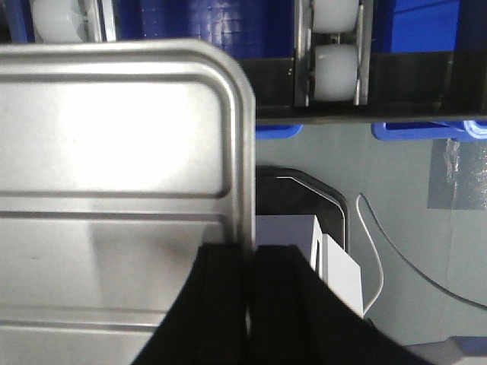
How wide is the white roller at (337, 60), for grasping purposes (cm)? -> 2.3
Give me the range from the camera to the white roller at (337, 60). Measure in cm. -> 20.3
